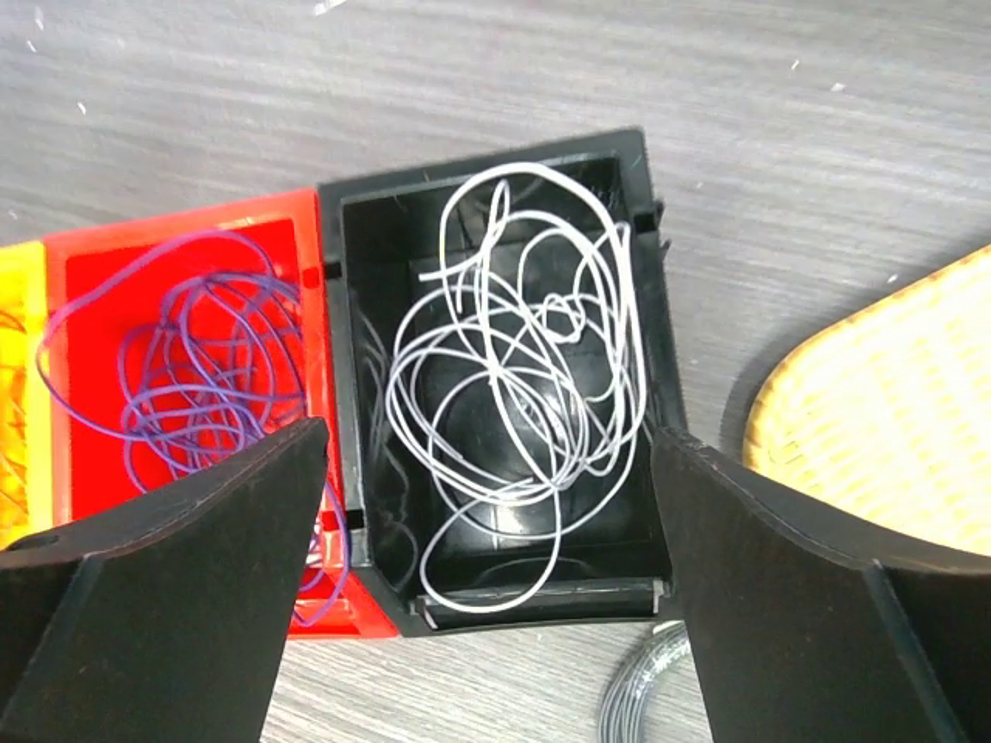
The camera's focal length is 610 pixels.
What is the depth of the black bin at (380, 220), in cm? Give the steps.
True size ≈ 17.6 cm
Edge pixels: (486, 157), (530, 623)
Size in the image = √((530 − 486)² + (623 − 157)²) = 468 px
Depth = focal length × true size / size in the image = 610 × 17.6 / 468 = 22.9 cm
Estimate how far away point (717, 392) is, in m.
0.269
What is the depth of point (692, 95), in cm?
28.3
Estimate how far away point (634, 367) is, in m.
0.202
